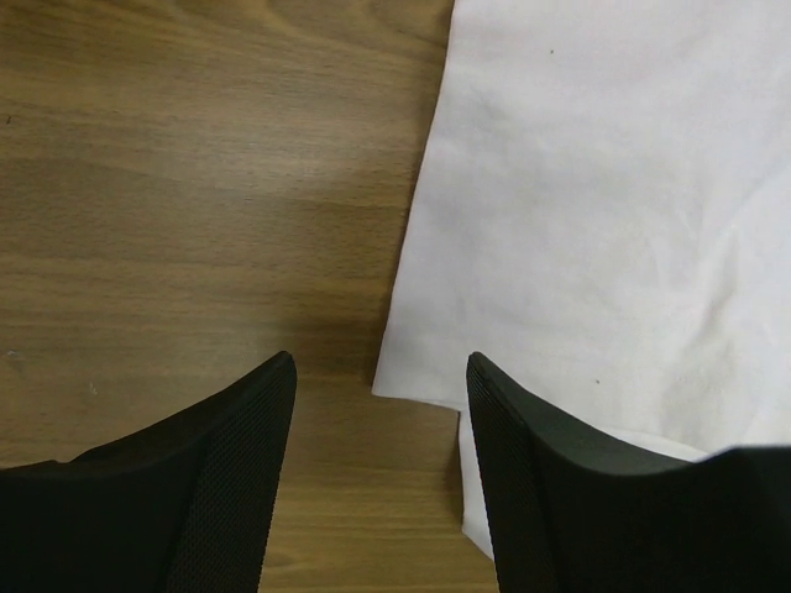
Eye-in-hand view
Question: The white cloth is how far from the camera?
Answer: approx. 0.182 m

